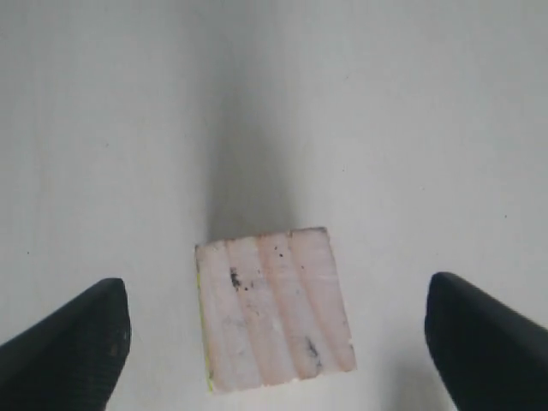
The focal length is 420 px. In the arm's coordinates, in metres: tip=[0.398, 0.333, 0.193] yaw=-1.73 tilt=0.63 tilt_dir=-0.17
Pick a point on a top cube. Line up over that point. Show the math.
Top cube: pixel (275, 307)
Spot straight below the gripper: (274, 308)
Offset right in the picture ~ 0.000 m
Offset up in the picture ~ 0.001 m
Picture right, in the arm's axes = (cos(yaw), sin(yaw)) = (cos(-1.73), sin(-1.73)) = (-0.159, -0.987)
Picture up, in the arm's axes = (-sin(yaw), cos(yaw)) = (0.987, -0.159)
Move = offset right * picture right + offset up * picture up = 0.000 * (-0.159, -0.987) + 0.001 * (0.987, -0.159) = (0.001, 0.000) m
Target = tip + move = (0.398, 0.333) + (0.001, 0.000) = (0.399, 0.333) m
Length of the move = sqrt(0.001**2 + 0.000**2) = 0.001 m
Already lined up (within 0.02 m)? 0.001 < 0.02, so yes
